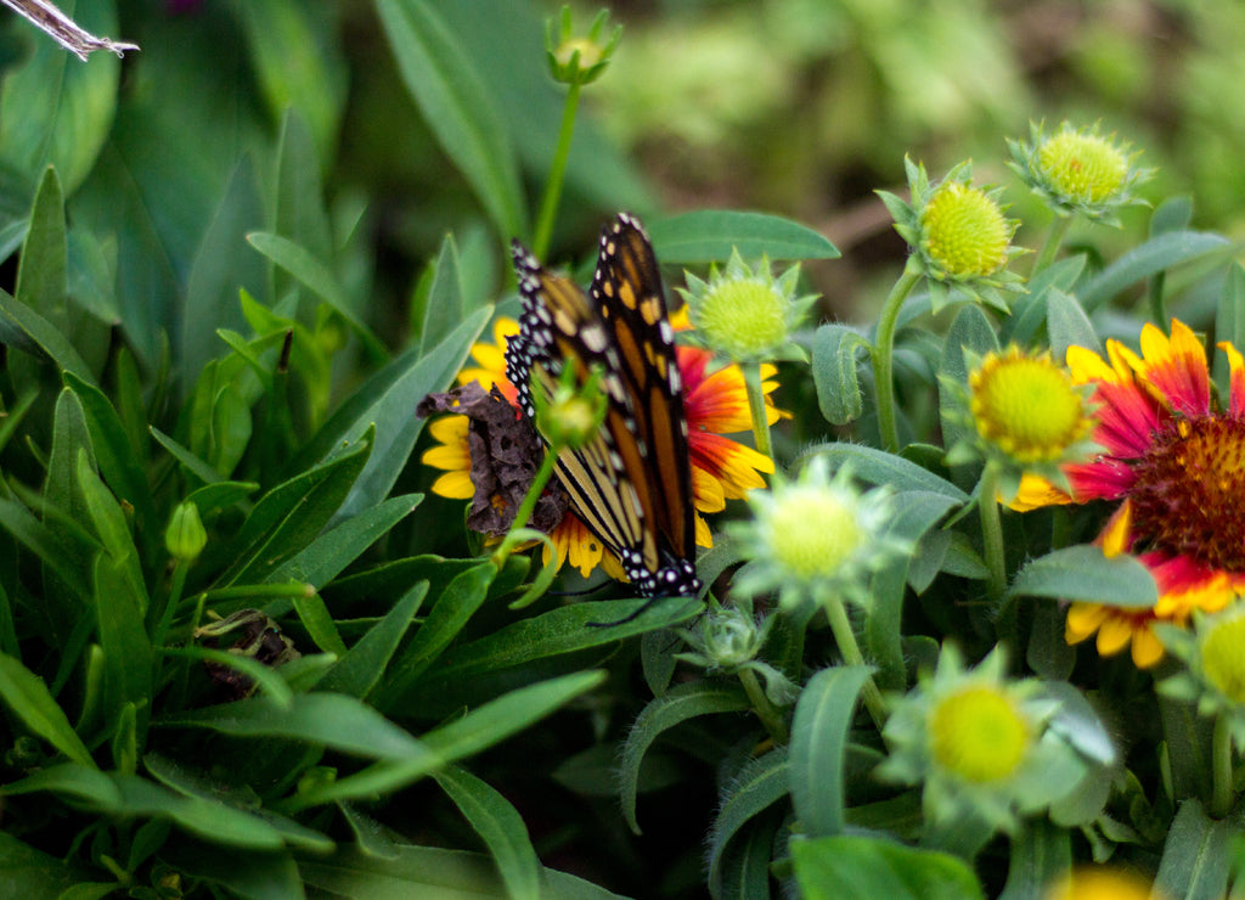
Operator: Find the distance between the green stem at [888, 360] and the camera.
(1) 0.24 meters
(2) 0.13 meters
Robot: (1)
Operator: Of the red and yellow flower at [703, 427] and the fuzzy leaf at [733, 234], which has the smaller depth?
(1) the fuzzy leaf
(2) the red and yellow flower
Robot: (2)
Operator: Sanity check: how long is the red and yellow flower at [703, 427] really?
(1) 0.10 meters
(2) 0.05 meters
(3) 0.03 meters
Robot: (2)
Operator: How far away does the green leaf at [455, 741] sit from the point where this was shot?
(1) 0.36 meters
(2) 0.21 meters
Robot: (2)
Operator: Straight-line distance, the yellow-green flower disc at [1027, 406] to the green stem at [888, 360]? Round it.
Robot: 0.04 meters
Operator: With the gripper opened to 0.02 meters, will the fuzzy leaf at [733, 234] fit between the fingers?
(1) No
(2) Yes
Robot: (2)
